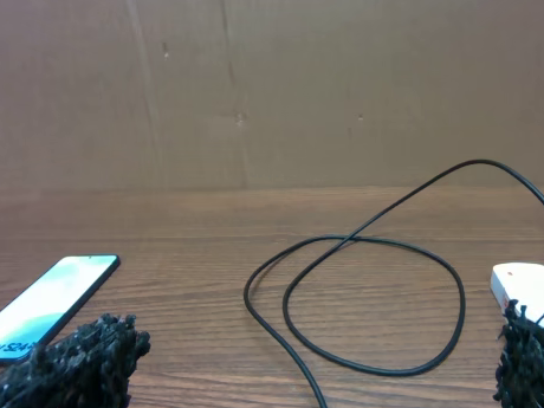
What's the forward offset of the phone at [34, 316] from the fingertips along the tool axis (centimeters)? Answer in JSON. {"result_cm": 21.8}
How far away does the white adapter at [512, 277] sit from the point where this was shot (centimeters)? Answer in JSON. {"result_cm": 36.5}
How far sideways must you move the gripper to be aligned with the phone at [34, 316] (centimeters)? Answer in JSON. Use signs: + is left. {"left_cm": 28.5}
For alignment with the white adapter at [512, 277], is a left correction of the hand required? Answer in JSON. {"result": false}
